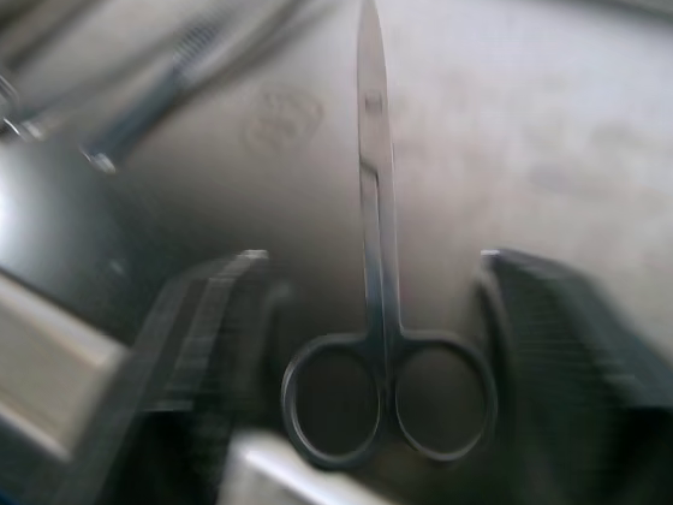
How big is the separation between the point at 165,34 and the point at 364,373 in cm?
12.3

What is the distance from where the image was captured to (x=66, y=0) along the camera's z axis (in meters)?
0.158

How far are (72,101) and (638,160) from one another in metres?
0.159

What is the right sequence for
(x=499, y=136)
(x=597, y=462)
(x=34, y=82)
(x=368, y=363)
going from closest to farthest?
(x=597, y=462), (x=368, y=363), (x=499, y=136), (x=34, y=82)

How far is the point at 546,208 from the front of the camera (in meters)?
0.116

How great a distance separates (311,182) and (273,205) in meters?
0.012

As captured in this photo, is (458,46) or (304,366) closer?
(304,366)

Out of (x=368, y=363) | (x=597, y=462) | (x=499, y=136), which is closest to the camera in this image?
(x=597, y=462)

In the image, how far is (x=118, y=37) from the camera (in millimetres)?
149

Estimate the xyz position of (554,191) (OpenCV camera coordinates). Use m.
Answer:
(0.054, -0.015, 0.118)

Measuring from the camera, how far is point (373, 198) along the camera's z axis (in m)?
0.119

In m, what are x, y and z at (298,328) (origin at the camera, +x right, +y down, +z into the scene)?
(-0.009, 0.017, 0.106)

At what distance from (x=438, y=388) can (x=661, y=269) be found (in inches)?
2.35

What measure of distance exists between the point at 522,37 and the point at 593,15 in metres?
0.022

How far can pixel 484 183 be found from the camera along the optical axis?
0.393ft

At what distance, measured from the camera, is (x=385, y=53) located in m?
0.137

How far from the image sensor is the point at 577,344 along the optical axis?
6.7 cm

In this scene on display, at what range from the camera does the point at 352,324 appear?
0.106m

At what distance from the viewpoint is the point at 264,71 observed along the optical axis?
13.9 centimetres

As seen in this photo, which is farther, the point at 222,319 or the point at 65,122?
the point at 65,122

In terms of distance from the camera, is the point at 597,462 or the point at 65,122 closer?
the point at 597,462

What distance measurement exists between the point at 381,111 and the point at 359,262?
0.046 metres

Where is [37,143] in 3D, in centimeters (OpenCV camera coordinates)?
(-9.0, -3.3, 13.8)
